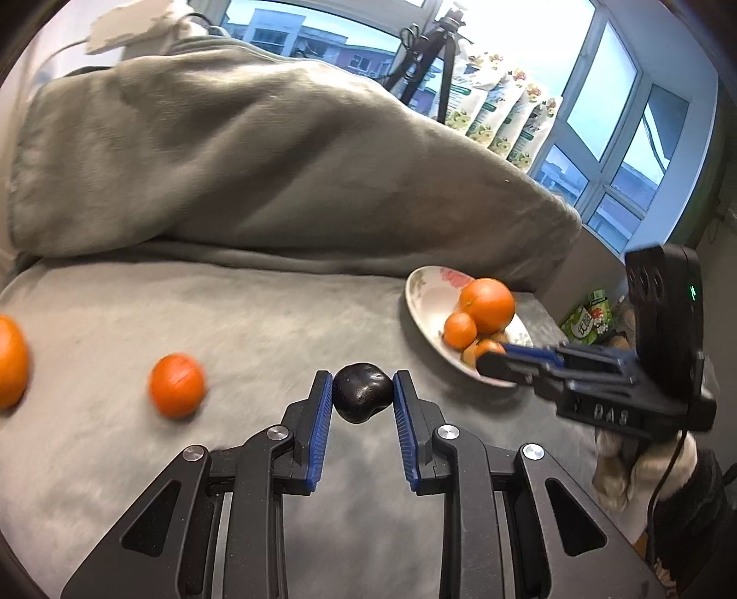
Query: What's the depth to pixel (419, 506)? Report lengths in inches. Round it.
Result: Pixel (419, 506) sits about 6 inches away.
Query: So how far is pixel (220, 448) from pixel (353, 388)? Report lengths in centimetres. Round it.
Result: Approximately 10 centimetres.
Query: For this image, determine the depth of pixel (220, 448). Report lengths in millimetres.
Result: Close to 144 millimetres.
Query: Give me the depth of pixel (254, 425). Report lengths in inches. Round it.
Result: The camera is 6 inches from pixel (254, 425).
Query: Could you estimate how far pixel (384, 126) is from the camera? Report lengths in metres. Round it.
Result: Estimated at 0.22 metres.
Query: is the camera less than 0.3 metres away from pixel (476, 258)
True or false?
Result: False.
